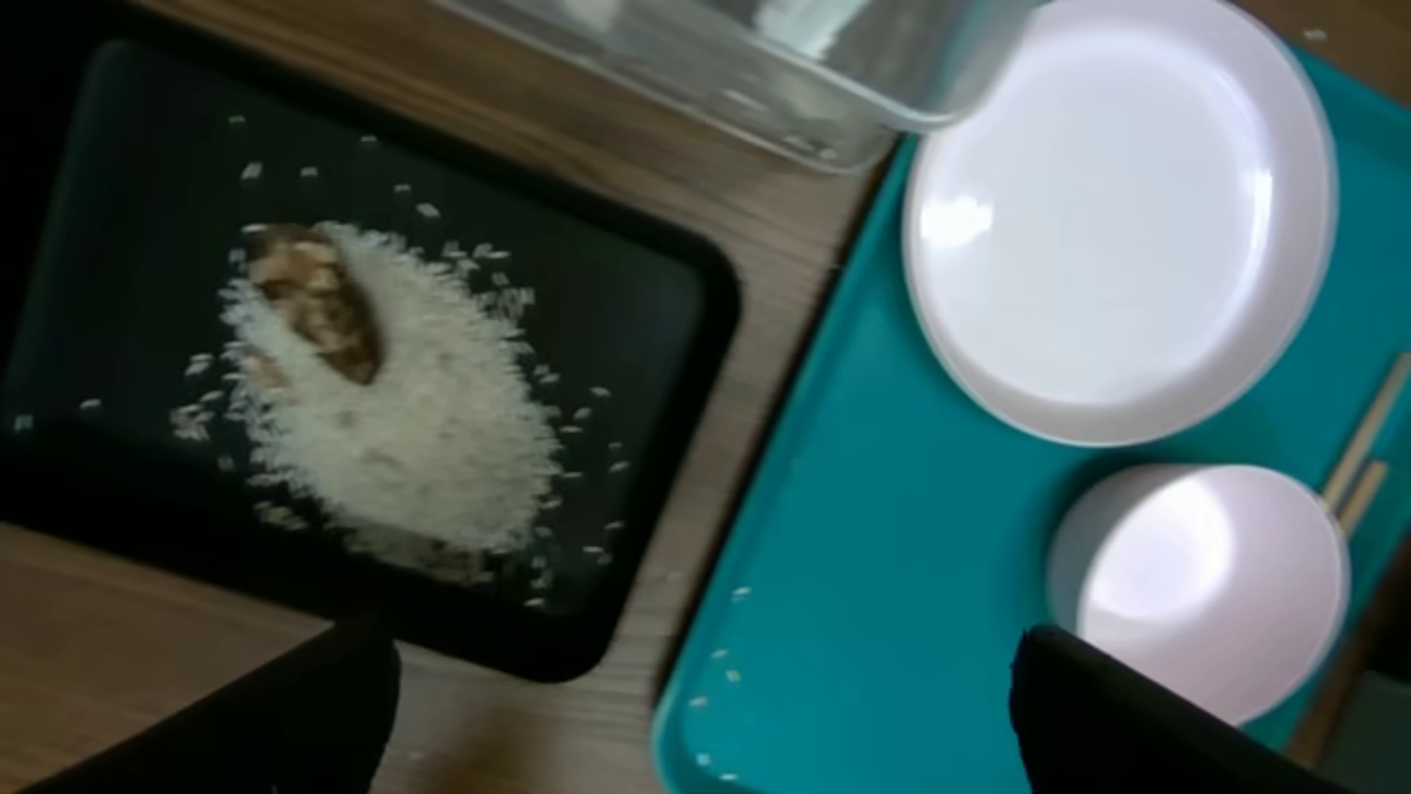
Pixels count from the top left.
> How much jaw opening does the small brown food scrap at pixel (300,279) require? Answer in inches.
1.1
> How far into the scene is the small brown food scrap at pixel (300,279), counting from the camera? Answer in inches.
10.4
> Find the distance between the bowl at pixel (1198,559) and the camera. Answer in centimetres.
34.3
